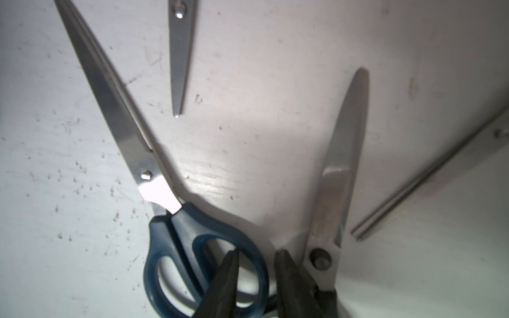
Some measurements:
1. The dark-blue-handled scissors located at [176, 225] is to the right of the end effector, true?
nope
